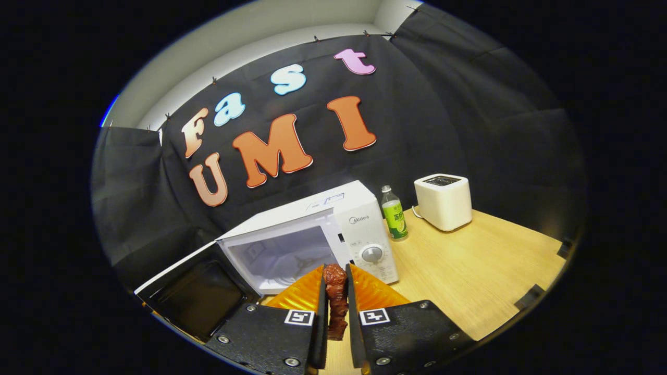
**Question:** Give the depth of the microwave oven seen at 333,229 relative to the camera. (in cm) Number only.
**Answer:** 31.9

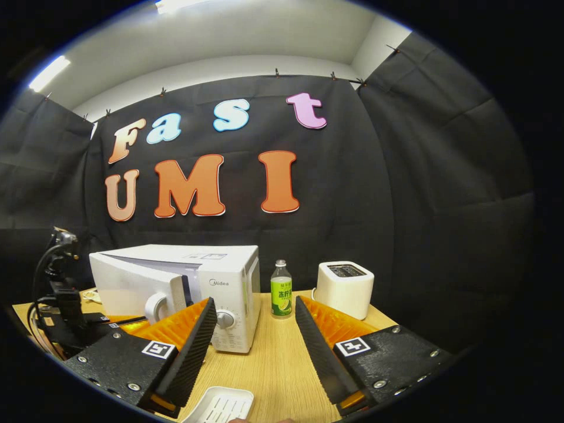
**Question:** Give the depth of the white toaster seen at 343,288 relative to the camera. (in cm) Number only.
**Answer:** 40.9

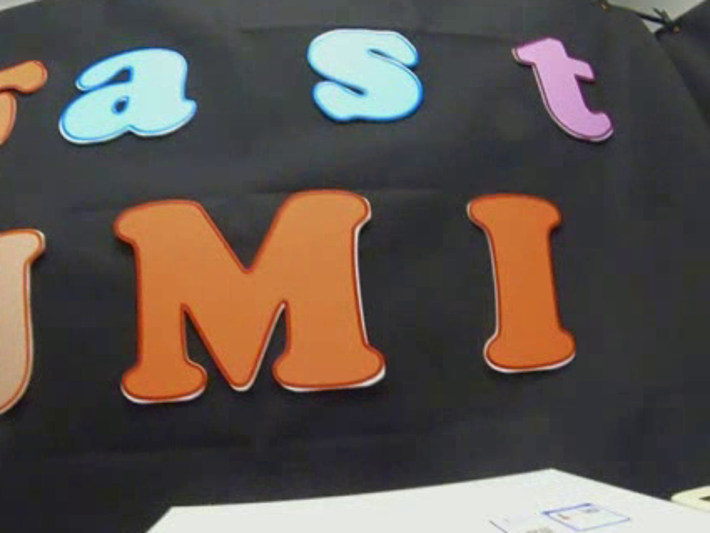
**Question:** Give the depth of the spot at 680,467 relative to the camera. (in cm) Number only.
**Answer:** 72.1

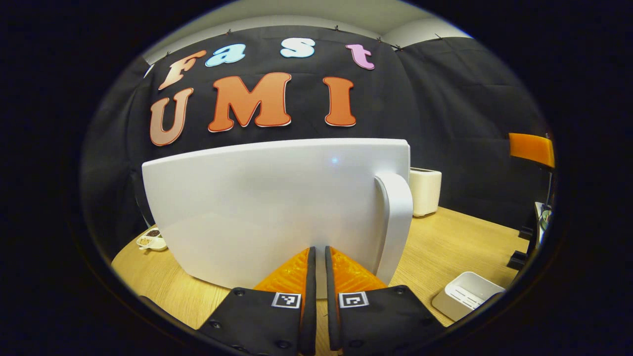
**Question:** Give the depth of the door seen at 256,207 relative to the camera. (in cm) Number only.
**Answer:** 14.2

